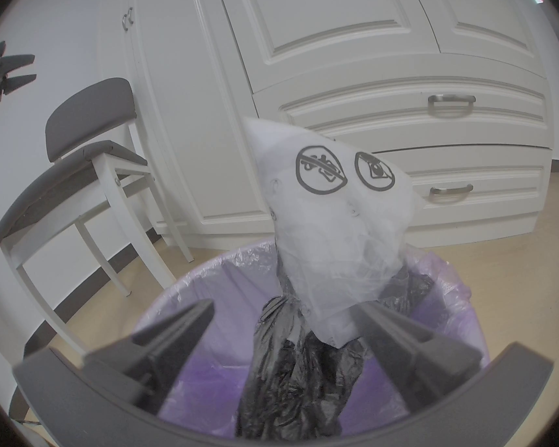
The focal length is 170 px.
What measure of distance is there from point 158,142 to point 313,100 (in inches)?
20.80

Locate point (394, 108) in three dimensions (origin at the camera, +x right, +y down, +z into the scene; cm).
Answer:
(21.4, -21.1, 23.4)

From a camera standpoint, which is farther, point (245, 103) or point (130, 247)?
point (130, 247)

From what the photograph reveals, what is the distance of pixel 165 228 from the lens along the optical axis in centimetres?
74.8

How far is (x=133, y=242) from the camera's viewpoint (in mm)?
229

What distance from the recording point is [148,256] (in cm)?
24.7

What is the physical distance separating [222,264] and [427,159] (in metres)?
0.402

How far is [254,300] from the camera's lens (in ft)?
0.577

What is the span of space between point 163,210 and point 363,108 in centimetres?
66.9

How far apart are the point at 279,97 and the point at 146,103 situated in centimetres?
49.6

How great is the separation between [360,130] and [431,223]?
0.910 feet

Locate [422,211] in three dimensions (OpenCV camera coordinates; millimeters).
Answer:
(326, -24, 315)

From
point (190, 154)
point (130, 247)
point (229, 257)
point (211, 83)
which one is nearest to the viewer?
point (229, 257)

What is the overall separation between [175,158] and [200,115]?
7.38 inches

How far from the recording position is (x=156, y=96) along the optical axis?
14.73 inches

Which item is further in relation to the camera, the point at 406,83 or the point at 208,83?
the point at 208,83

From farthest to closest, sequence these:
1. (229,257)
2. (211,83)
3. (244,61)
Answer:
(211,83) > (244,61) > (229,257)

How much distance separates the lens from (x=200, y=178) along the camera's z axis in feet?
1.597

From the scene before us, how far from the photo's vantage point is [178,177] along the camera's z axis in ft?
1.700

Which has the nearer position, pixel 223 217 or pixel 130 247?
pixel 223 217

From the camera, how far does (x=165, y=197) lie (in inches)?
24.14

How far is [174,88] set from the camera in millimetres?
345

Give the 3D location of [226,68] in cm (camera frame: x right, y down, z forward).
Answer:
(-12.2, -35.2, 28.6)
